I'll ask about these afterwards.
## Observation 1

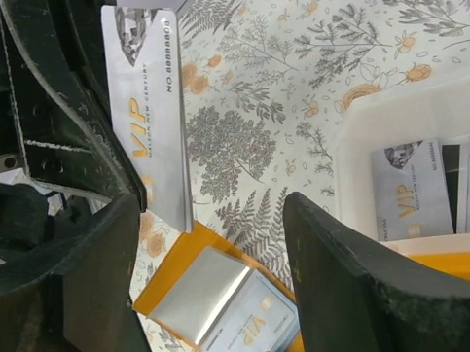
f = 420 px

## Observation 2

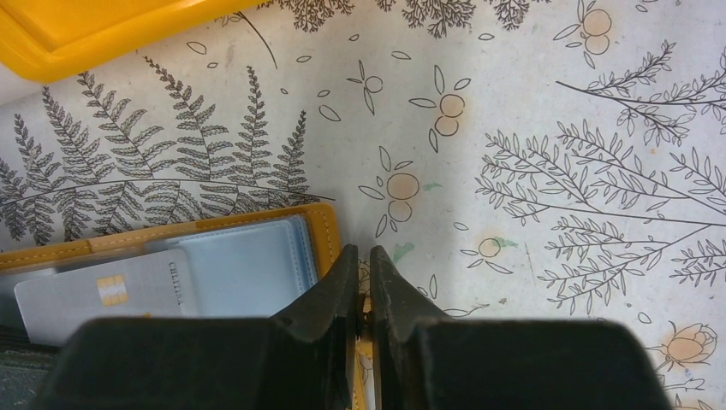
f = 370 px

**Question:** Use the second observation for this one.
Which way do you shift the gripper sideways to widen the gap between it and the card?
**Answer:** right

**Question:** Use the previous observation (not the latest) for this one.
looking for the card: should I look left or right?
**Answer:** right

